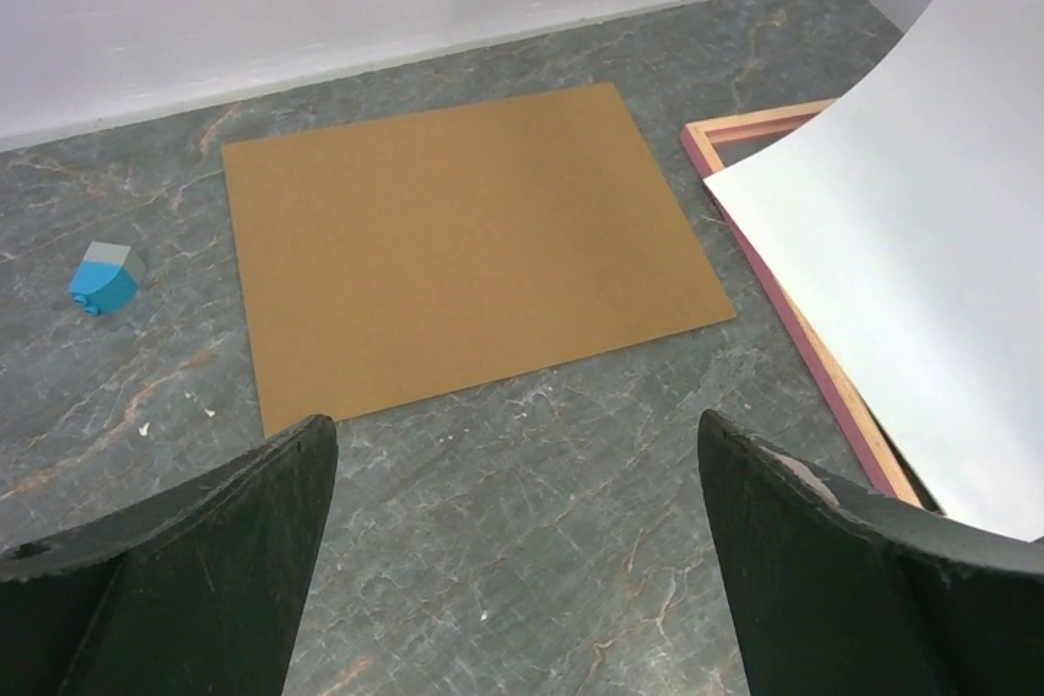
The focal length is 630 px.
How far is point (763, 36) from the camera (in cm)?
74.2
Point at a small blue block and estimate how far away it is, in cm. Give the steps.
Pixel: (102, 279)
Endpoints: (90, 313), (124, 246)
Size in the image = sqrt((124 - 90)^2 + (313 - 246)^2) = 75 px
Physical size: about 6.0 cm
Distance = focal length * physical size / size in the image = 630 * 6.0 / 75 = 50.4 cm
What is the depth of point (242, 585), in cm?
9.8
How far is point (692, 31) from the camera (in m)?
0.73
